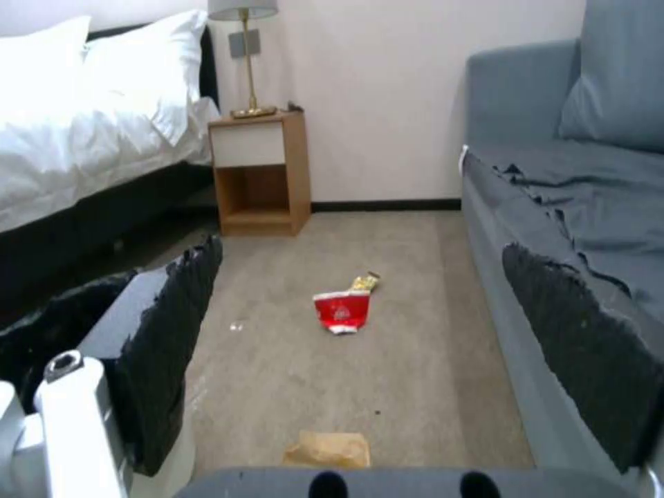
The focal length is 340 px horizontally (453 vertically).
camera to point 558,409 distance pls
The camera is 46.1cm from point 558,409.
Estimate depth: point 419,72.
167.0cm, roughly.
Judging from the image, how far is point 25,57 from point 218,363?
They're about 172.1cm apart.
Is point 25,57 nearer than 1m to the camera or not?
No.
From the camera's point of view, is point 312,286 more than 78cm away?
Yes.
